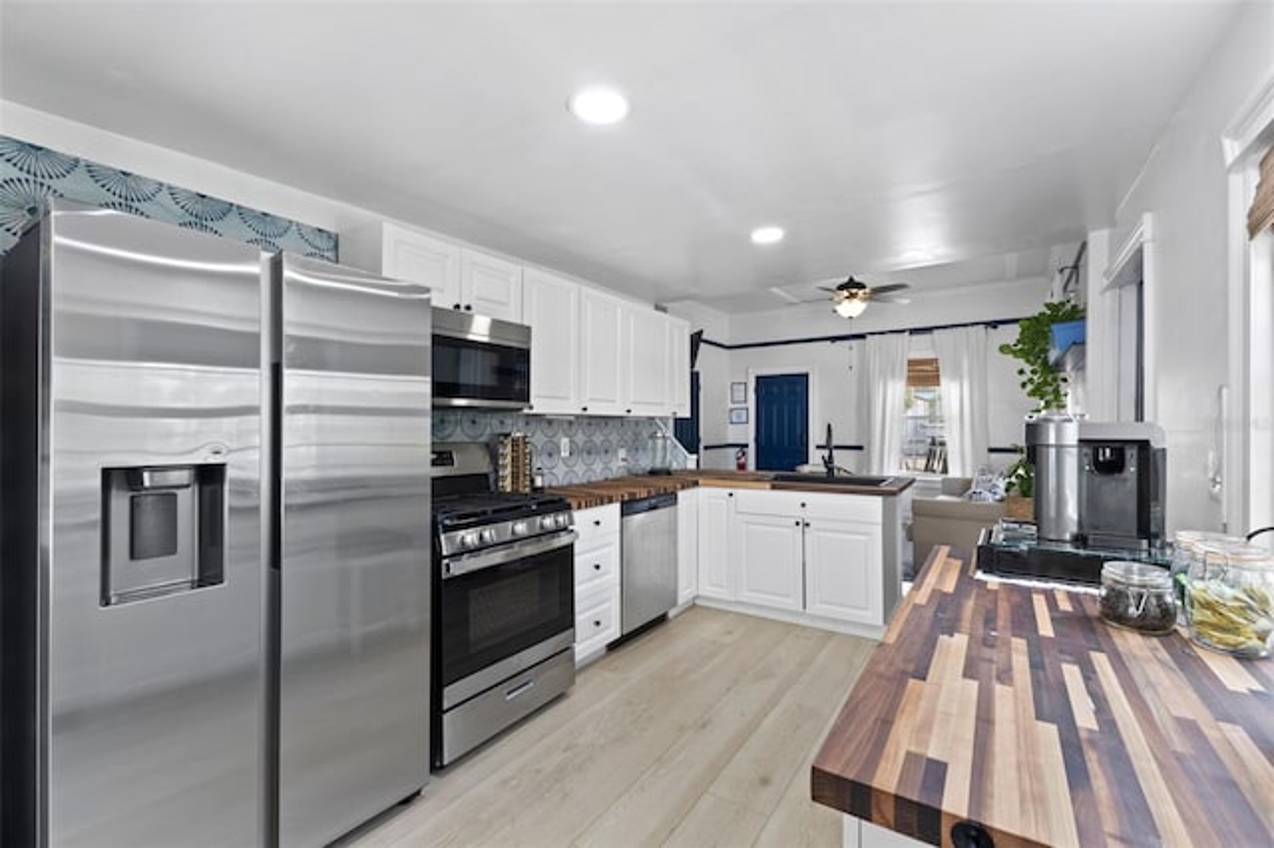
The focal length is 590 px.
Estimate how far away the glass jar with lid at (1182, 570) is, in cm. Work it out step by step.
Opposite edges: (1243, 537), (1181, 621)
Actual size ≈ 22.0 cm
Size in the image = √((1243 − 1181)² + (621 − 537)²) = 104 px
Depth = focal length × actual size ÷ size in the image = 590 × 22.0 ÷ 104 = 124.8 cm
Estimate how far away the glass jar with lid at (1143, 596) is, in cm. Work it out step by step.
Opposite edges: (1098, 601), (1176, 601)
Actual size ≈ 15.9 cm
Size in the image = 1176 − 1098 = 78 px
Depth = focal length × actual size ÷ size in the image = 590 × 15.9 ÷ 78 = 120.3 cm
